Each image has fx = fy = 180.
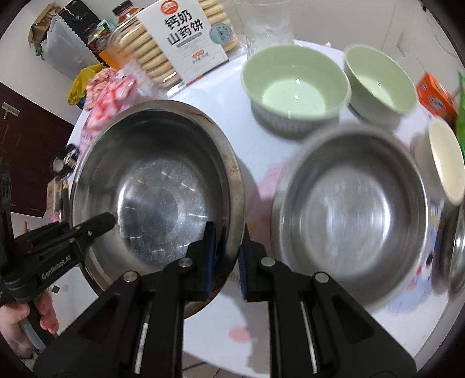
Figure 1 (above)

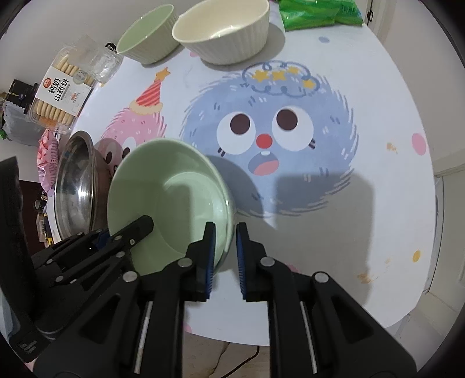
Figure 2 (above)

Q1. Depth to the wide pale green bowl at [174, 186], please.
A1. 178 millimeters

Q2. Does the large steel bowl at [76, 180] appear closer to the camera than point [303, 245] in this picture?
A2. no

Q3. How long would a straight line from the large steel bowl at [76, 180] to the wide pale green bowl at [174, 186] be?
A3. 236 millimeters

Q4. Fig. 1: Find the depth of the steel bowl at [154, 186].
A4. 168 millimeters

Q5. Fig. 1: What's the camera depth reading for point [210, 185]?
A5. 149 millimeters

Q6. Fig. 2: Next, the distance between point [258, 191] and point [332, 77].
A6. 149 millimeters

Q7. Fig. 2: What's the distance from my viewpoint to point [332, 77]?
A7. 141 millimeters

